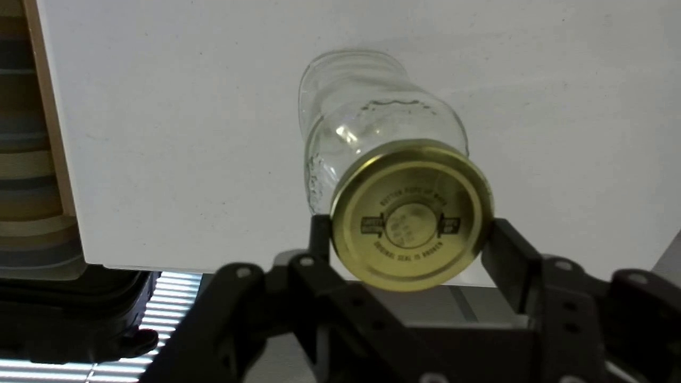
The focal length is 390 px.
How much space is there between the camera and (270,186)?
0.340m

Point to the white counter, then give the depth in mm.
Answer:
(186, 133), 308 mm

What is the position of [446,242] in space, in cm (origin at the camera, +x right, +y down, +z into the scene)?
(4.3, 2.0, 16.1)

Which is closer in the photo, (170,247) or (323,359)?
(323,359)

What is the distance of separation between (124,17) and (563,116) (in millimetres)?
352

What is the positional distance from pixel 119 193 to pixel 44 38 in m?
0.124

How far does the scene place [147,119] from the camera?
0.300 meters

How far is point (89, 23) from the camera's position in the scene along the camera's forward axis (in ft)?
0.867

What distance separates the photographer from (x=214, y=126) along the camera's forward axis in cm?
30.8

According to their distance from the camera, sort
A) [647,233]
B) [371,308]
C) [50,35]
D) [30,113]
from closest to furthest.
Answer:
[371,308] → [50,35] → [30,113] → [647,233]

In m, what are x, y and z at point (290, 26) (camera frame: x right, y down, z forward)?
(-0.036, -0.119, 0.279)

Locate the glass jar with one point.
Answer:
(383, 117)

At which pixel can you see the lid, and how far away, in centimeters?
[412,215], 15.7 centimeters

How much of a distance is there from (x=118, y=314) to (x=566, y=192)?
28.56 inches

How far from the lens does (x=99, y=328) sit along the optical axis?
2.268 ft

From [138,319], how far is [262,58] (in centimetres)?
69.5

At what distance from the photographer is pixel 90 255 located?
0.356 meters

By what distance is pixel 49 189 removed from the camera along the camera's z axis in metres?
0.372

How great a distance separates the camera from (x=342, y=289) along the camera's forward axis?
10.0 centimetres

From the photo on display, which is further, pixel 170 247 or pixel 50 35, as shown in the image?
pixel 170 247
